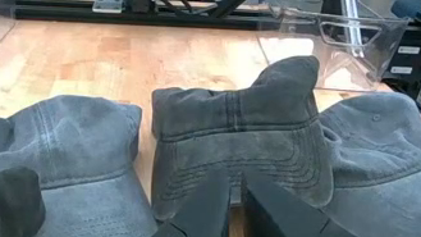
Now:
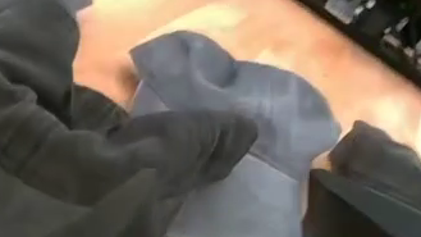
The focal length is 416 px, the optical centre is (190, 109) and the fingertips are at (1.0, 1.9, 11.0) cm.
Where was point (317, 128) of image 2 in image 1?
[108, 124]
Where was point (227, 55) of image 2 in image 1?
out of view
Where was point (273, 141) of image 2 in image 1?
[70, 164]
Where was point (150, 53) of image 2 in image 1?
out of view
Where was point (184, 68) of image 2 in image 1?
out of view
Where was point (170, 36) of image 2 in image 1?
out of view
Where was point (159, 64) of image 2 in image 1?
out of view
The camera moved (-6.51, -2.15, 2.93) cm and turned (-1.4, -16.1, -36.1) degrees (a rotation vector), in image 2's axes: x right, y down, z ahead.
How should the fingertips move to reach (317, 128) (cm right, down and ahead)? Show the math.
In image 1: (108, 124)
Lens distortion: small
Without the rotation = (108, 124) rotated by (1.4, 16.1, 36.1) degrees = (228, 99)
Shift in x = 228 - 317 = -89 px
Pixels from centre = 228 - 190 = 38 px
Depth = (focal length * move right - pixels from centre * move ahead) / shift = (416 * (-6.51) - 38 * 2.93) / (-89) = (-2708.16 - 111.34) / (-89) = -2819.5 / (-89) = 31.7 cm
Right of the camera = (x - centre x) * depth / focal length = (317 - 190) * 31.7 / 416 = 9.7 cm
Down from the camera = (y - centre y) * depth / focal length = (128 - 109) * 31.7 / 416 = 1.4 cm
From the fingertips = (right, down, depth) - fingertips = (9.7, 1.4, 31.7) - (1.0, 1.9, 11.0) = (8.7, -0.5, 20.7) cm
Between the fingers? no
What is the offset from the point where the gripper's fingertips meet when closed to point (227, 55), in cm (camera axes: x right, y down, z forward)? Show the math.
In image 1: out of view, so can't triangulate
Depth by eye ~ 31.1 cm
Right of the camera = (x - centre x) * depth / focal length = (227 - 190) * 31.1 / 416 = 2.8 cm
Down from the camera = (y - centre y) * depth / focal length = (55 - 109) * 31.1 / 416 = -4.0 cm
From the fingertips = (right, down, depth) - fingertips = (2.8, -4.0, 31.1) - (1.0, 1.9, 11.0) = (1.8, -5.9, 20.1) cm
Between the fingers? no
